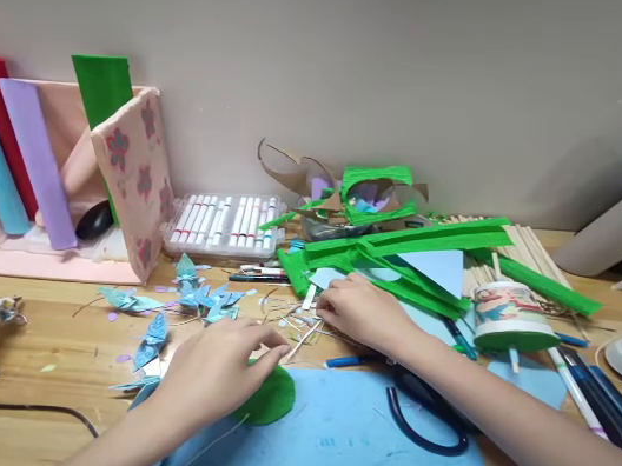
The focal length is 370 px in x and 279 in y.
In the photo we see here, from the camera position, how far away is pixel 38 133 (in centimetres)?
38.8

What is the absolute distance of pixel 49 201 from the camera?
0.408m

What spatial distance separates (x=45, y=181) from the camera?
15.83 inches

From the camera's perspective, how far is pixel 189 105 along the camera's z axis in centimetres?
44.2

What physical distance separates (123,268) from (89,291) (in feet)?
0.183

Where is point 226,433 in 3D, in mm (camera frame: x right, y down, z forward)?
(-77, 240, 310)

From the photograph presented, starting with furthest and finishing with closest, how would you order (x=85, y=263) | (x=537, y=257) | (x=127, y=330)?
(x=537, y=257) → (x=85, y=263) → (x=127, y=330)

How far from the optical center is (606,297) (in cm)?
56.0

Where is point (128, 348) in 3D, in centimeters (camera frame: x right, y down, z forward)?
(-19.8, 16.7, 36.6)

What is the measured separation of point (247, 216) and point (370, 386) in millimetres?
312

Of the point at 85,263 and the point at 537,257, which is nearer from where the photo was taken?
the point at 85,263

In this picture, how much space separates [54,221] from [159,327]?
22.2 cm

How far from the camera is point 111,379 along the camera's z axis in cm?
33.7

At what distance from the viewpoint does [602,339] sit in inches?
18.46

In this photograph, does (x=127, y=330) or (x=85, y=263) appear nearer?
(x=127, y=330)

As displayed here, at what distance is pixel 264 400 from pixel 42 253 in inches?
14.83

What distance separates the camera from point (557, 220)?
24.20 inches

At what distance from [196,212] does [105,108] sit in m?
0.203

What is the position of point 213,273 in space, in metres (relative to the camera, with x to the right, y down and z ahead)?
(-0.130, 0.072, 0.471)

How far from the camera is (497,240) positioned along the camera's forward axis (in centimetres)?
50.4

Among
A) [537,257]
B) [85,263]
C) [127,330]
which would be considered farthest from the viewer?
[537,257]

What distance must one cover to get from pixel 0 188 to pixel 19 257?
0.390 ft

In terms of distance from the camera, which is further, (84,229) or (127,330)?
(84,229)
